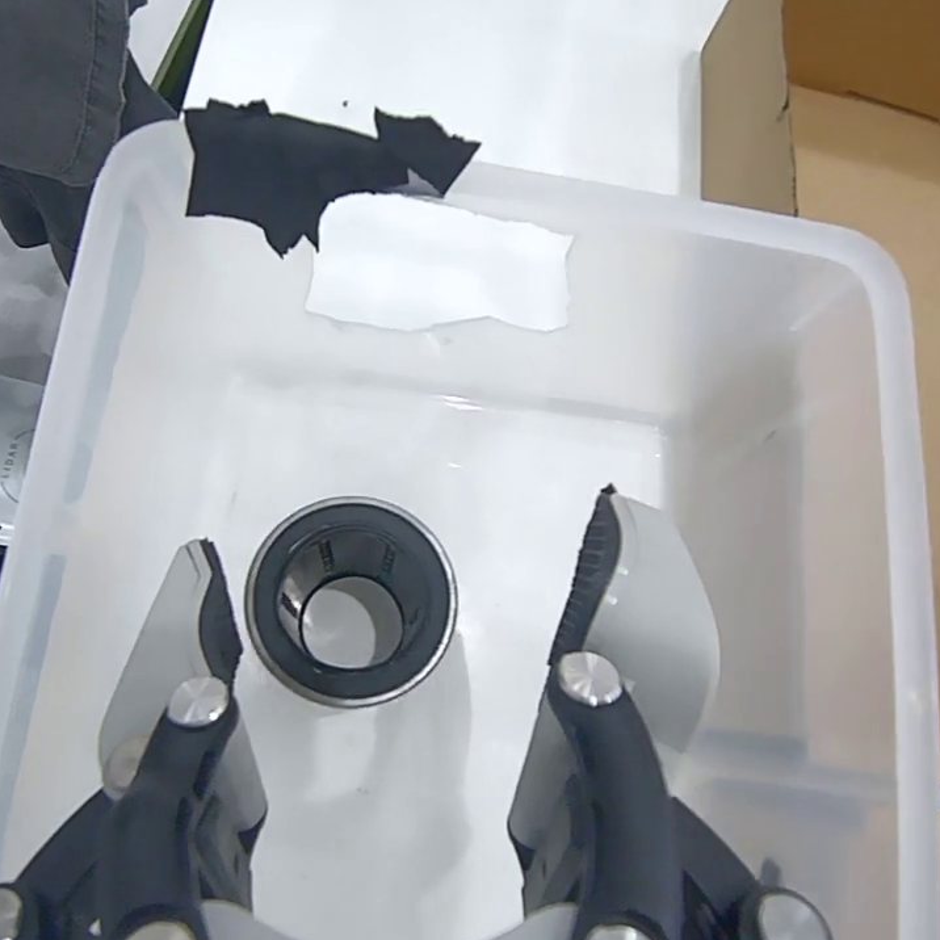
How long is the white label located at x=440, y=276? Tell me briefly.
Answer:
About 71 mm, I think.
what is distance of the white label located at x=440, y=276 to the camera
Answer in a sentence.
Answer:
The depth is 180 mm.
